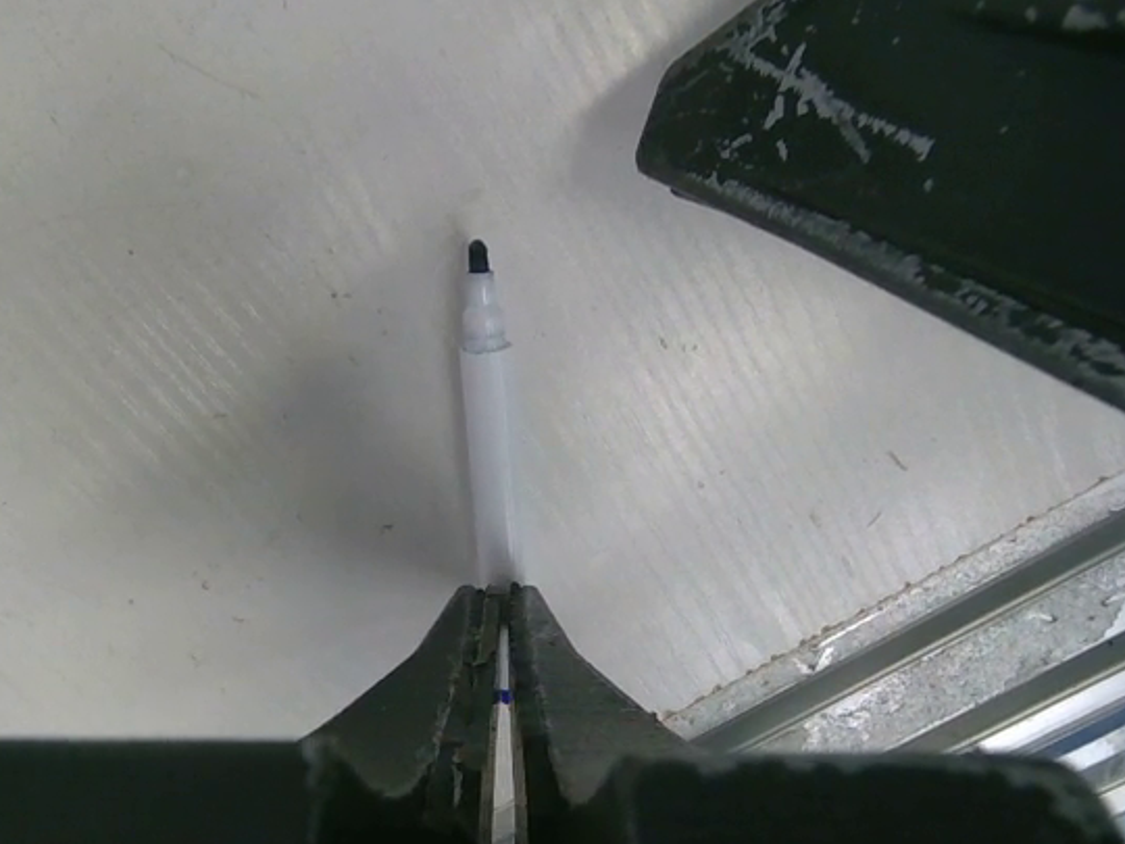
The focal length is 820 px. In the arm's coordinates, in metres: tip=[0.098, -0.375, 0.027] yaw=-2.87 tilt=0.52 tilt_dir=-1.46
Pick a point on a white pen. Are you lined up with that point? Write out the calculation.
White pen: at (486, 351)
Spot straight below the gripper: (502, 599)
Error right in the picture ≈ -0.002 m
Error up in the picture ≈ 0.045 m
Picture right, in the arm's axes = (cos(yaw), sin(yaw)) = (cos(-2.87), sin(-2.87)) = (-0.963, -0.268)
Picture up, in the arm's axes = (-sin(yaw), cos(yaw)) = (0.268, -0.963)
Move = error right × picture right + error up × picture up = -0.002 × (-0.963, -0.268) + 0.045 × (0.268, -0.963) = (0.014, -0.043) m
Target = tip + move = (0.098, -0.375) + (0.014, -0.043) = (0.112, -0.418) m
Length of the move = √(0.014² + (-0.043)²) = 0.045 m
Lined up (within 0.02 m)? 0.045 ≥ 0.02, so no
